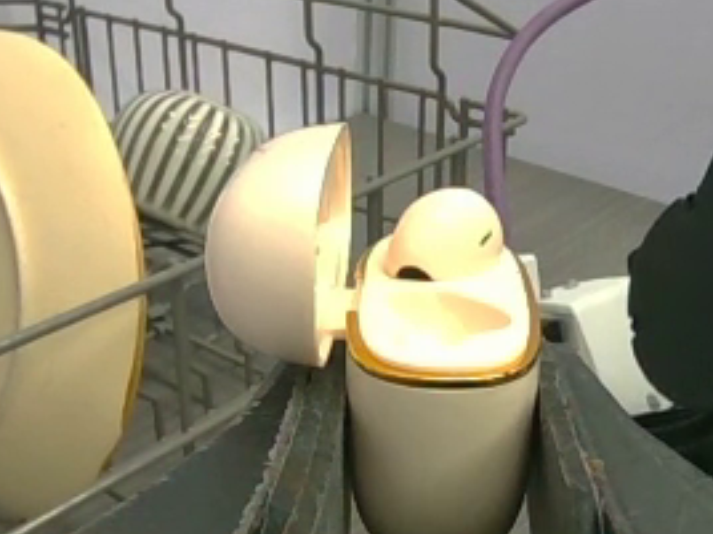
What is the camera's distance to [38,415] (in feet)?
1.255

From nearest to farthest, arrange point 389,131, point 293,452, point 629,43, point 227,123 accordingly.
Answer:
point 293,452 < point 227,123 < point 629,43 < point 389,131

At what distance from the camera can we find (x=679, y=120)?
860 millimetres

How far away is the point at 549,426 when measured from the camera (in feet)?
0.347

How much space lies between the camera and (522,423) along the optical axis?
11.8 cm

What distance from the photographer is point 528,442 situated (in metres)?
0.121

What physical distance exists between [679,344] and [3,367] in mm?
244

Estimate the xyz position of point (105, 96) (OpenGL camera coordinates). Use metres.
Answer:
(-0.196, 0.135, -0.843)

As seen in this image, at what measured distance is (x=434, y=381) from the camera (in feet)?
0.369

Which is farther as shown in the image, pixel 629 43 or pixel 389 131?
pixel 389 131

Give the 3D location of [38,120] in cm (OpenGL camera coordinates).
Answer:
(-11.1, 5.2, -38.0)

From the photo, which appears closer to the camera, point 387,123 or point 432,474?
point 432,474

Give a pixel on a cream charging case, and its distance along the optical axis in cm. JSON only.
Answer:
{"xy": [442, 452], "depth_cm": 11.5}

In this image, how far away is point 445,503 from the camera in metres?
0.118

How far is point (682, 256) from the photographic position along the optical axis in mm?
247

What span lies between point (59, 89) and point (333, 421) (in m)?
0.301

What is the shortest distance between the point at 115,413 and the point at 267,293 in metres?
0.281

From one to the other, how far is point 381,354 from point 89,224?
0.900ft
